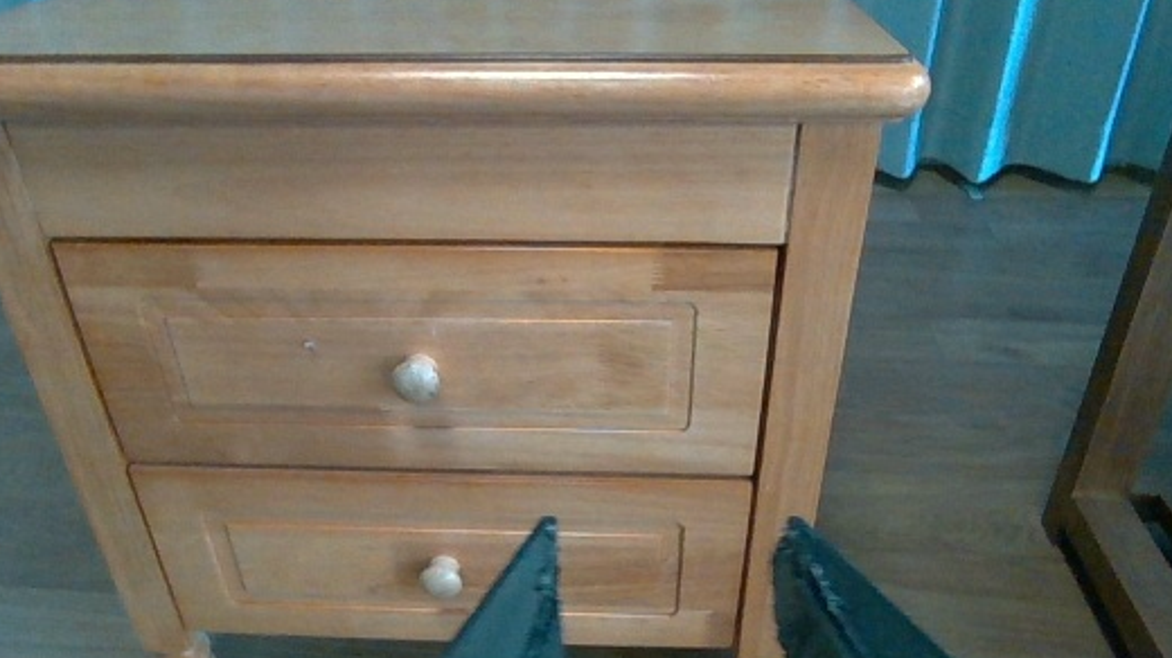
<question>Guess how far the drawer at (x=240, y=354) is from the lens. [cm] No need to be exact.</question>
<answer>49</answer>
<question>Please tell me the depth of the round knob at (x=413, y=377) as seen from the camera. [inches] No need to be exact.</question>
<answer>18</answer>
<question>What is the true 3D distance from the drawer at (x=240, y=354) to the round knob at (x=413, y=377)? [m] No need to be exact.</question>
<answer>0.10</answer>
